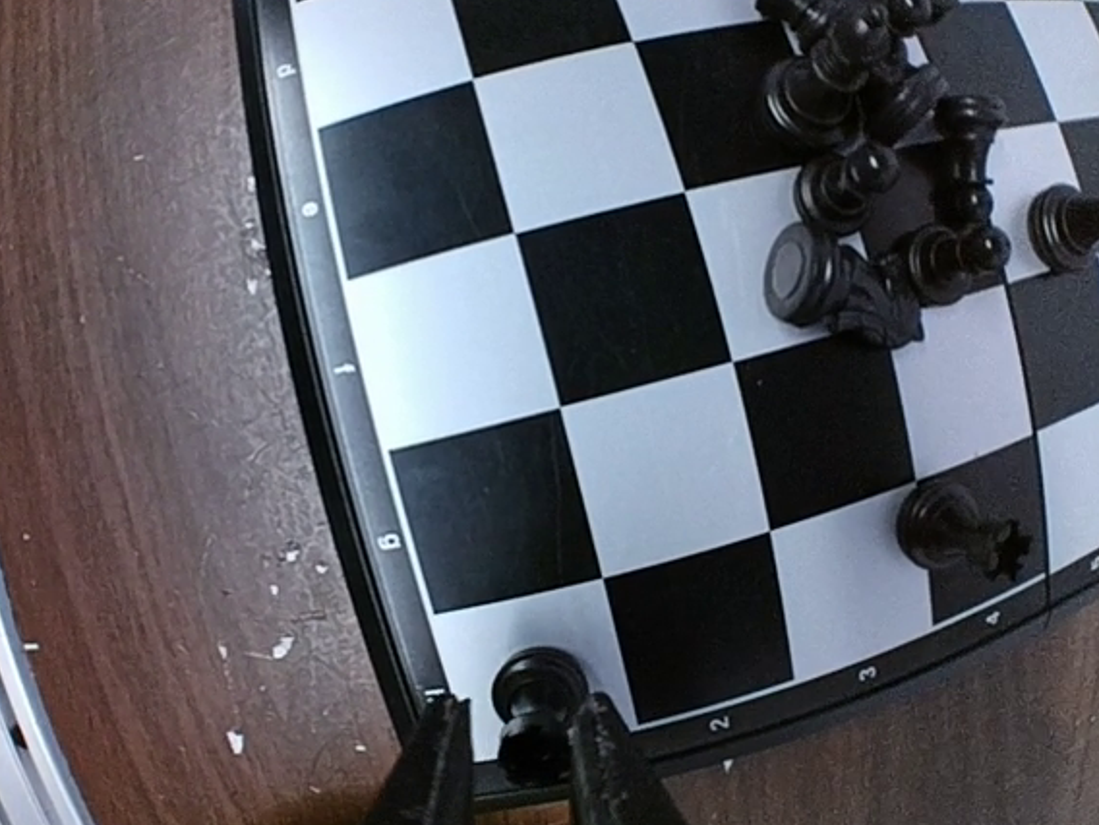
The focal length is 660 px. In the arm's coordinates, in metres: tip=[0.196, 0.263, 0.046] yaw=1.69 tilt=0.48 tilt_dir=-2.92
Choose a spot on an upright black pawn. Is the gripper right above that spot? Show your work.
Upright black pawn: pixel (538, 682)
Spot straight below the gripper: (521, 720)
Offset right in the picture: about 0.002 m
Offset up in the picture: about 0.003 m
Picture right, in the arm's axes = (cos(yaw), sin(yaw)) = (cos(1.69), sin(1.69)) = (-0.119, 0.993)
Picture up, in the arm's axes = (-sin(yaw), cos(yaw)) = (-0.993, -0.119)
Move = offset right * picture right + offset up * picture up = 0.002 * (-0.119, 0.993) + 0.003 * (-0.993, -0.119) = (-0.003, 0.002) m
Goal = tip + move = (0.196, 0.263) + (-0.003, 0.002) = (0.193, 0.265) m
Distance to move = sqrt((-0.003)^2 + 0.002^2) = 0.004 m
Lined up (within 0.02 m)? 0.004 < 0.02, so yes
